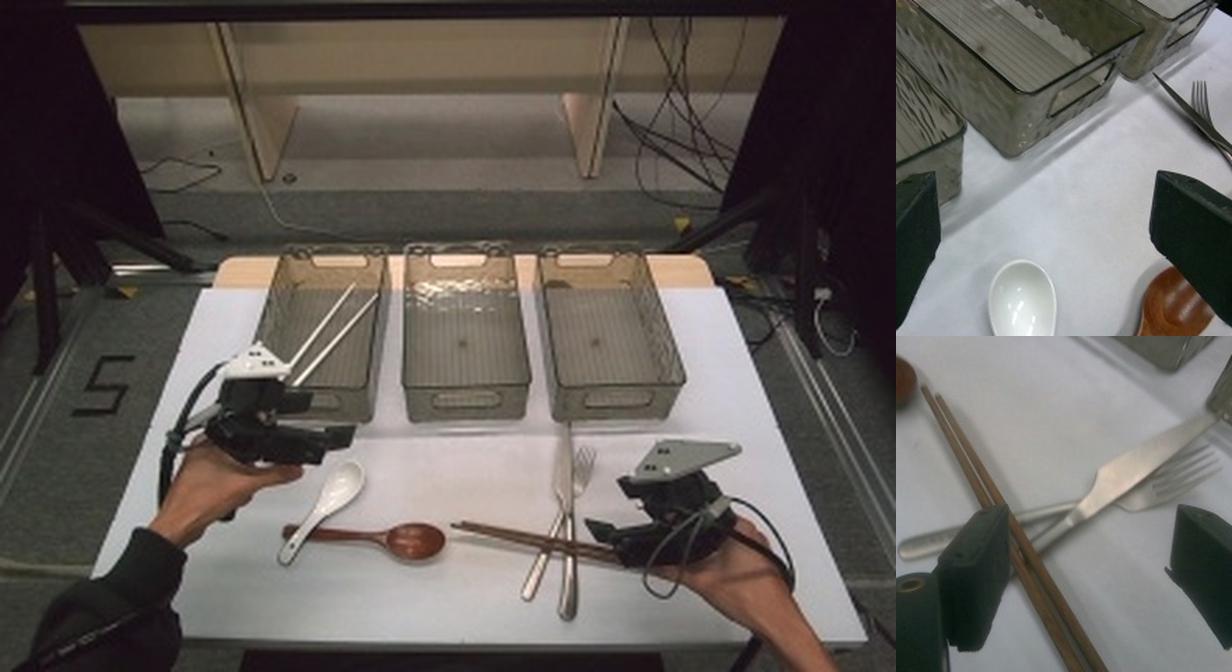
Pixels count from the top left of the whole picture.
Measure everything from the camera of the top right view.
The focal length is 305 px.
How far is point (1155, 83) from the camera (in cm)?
35.1
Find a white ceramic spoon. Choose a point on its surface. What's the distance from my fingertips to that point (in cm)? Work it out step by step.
Where the fingertips would meet: at (1047, 188), depth: about 11.4 cm
White ceramic spoon: at (1022, 300), depth: about 19.7 cm
Ahead = object depth - fingertip depth = 19.7 - 11.4 = 8.3 cm
Right of the fingertips: about -0.9 cm
Down from the fingertips: about 7.8 cm
Total distance = sqrt(ahead^2 + right^2 + down^2) = sqrt(8.3^2 + (-0.9)^2 + 7.8^2) = 11.4 cm
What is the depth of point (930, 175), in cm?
9.4
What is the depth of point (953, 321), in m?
0.187
